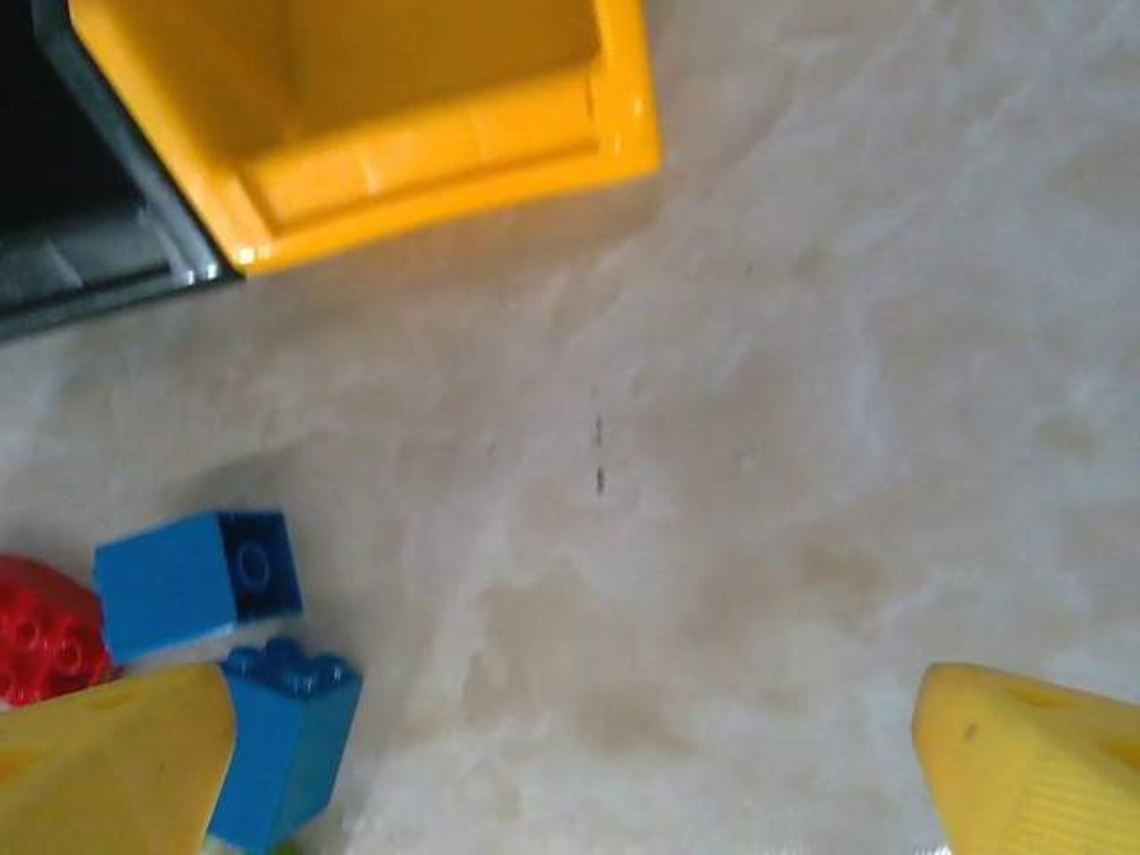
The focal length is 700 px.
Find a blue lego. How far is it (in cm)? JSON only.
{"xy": [207, 574], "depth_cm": 18.2}
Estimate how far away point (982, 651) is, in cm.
17.6
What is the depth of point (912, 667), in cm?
17.8
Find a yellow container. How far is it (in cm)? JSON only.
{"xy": [501, 102], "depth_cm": 16.8}
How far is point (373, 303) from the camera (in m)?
0.218
